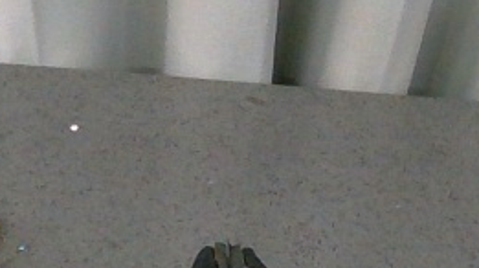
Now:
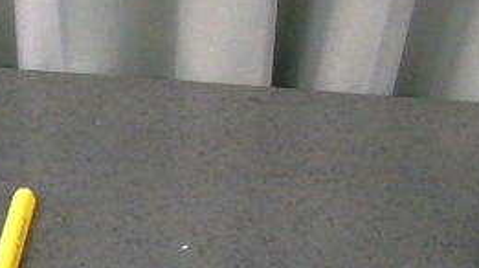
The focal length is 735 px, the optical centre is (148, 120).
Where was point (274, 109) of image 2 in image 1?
[274, 111]
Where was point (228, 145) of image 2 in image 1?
[220, 155]
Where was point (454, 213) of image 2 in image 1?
[477, 241]
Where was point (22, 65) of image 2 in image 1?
out of view
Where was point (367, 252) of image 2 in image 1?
out of view
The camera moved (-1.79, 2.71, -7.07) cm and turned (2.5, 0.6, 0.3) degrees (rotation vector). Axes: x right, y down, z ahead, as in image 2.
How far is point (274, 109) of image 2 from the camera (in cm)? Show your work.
In image 1: (274, 111)
Lens distortion: small
Corrected for the turn = (274, 111) rotated by (-2.5, -0.6, -0.3) degrees = (266, 142)
Disparity in y = 142 − 109 = 33 px
Pixels from centre = 142 − 120 = 22 px
Depth = (focal length × move down − pixels from centre × move ahead) / disparity = (735 × 2.71 − 22 × (-7.07)) / 33 = (1991.85 − (-155.54)) / 33 = 2147.39 / 33 = 65.1 cm
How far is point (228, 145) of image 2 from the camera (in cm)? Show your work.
In image 1: (220, 155)
Lens distortion: small
Corrected for the turn = (220, 155) rotated by (-2.5, -0.6, -0.3) degrees = (213, 187)
Disparity in y = 187 − 145 = 42 px
Pixels from centre = 187 − 120 = 67 px
Depth = (focal length × move down − pixels from centre × move ahead) / disparity = (735 × 2.71 − 67 × (-7.07)) / 42 = (1991.85 − (-473.69)) / 42 = 2465.54 / 42 = 58.7 cm
